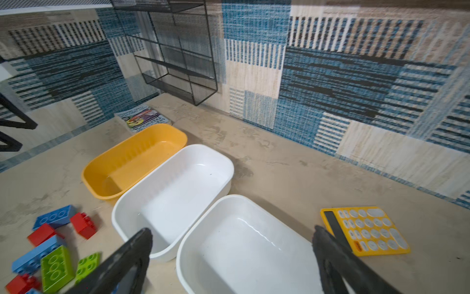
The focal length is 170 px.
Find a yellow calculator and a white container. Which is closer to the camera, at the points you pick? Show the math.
Yellow calculator: at (363, 228), depth ≈ 32.8 cm
White container: at (164, 204), depth ≈ 39.5 cm
Comparison: 32.8 < 39.5
Closer to the camera: yellow calculator
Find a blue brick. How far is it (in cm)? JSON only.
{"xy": [48, 246], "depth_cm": 31.1}
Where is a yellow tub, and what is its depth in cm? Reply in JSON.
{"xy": [121, 166], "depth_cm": 48.0}
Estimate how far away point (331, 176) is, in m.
0.435
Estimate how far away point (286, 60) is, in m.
0.464
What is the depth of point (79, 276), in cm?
29.6
